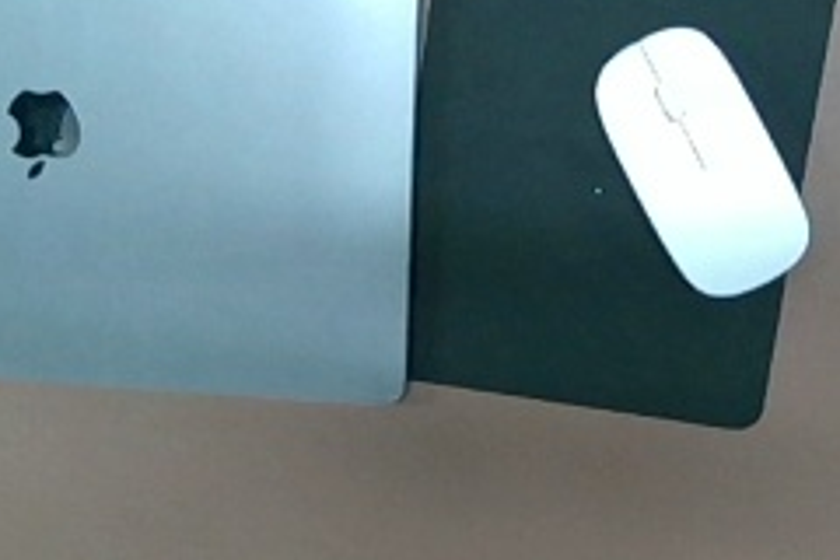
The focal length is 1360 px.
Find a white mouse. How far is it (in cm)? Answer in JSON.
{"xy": [691, 138], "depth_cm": 53.8}
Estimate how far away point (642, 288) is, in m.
0.57
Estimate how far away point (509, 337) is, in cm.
57.9
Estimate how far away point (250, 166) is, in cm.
56.4
